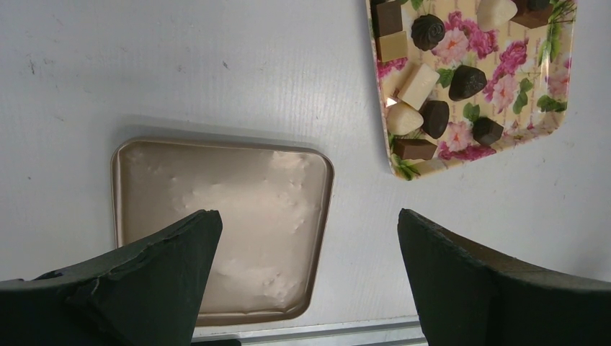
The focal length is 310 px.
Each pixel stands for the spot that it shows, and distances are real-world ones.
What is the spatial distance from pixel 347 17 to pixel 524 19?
0.564 ft

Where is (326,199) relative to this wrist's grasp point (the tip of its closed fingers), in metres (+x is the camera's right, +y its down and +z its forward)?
(0.017, 0.004, 0.158)

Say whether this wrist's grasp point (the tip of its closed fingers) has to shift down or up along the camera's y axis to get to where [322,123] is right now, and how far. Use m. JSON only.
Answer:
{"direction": "up", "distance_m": 0.066}

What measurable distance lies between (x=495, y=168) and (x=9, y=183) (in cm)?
45.8

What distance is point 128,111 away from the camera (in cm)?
24.2

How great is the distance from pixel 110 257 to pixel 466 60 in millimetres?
323

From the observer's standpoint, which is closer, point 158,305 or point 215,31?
point 158,305

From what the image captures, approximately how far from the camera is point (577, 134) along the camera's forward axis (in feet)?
1.218

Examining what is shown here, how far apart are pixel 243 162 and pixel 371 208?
143 mm

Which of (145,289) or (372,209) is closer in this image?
(145,289)

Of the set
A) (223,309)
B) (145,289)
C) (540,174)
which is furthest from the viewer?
(540,174)

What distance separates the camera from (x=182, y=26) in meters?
0.233

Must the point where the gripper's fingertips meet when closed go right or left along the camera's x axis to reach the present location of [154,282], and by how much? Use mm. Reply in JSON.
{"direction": "left", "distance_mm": 44}

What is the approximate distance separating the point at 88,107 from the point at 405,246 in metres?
0.246

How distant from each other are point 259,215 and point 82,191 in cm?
14.6

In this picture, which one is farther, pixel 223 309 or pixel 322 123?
pixel 223 309

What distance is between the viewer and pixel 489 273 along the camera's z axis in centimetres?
7.4

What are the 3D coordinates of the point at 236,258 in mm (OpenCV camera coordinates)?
(-71, 80, 304)

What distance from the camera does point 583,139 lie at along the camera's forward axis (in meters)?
0.376

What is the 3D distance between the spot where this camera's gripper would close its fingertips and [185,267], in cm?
5.9

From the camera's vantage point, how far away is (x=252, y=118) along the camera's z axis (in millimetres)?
269

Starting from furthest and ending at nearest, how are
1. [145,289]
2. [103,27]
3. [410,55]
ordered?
[410,55] → [103,27] → [145,289]

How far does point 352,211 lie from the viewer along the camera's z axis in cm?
32.6

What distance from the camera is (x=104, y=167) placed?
0.822ft

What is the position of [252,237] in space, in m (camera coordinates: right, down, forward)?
(-0.055, 0.059, 0.301)

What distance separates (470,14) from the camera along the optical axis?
0.927 feet

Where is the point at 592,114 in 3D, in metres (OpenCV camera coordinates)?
(0.336, -0.073, 0.367)
